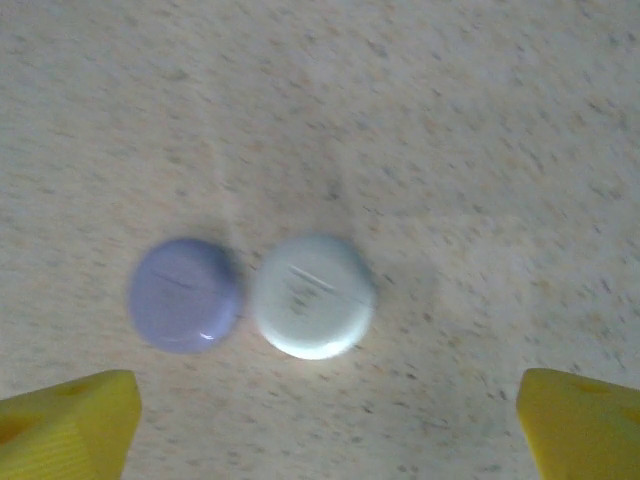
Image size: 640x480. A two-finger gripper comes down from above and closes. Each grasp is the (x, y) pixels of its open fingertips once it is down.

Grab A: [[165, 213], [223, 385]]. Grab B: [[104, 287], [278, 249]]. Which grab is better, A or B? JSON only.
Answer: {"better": "A", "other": "blocked"}

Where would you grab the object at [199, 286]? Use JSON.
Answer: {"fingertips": [[188, 376], [195, 217]]}

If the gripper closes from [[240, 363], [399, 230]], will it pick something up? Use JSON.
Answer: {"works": true}

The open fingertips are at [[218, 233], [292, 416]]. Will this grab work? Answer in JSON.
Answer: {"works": false, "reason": "slips"}

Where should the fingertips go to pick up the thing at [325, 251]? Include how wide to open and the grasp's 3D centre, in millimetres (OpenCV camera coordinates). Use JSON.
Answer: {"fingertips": [[314, 385], [317, 211]], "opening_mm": 72, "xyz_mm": [-2, 22, 165]}

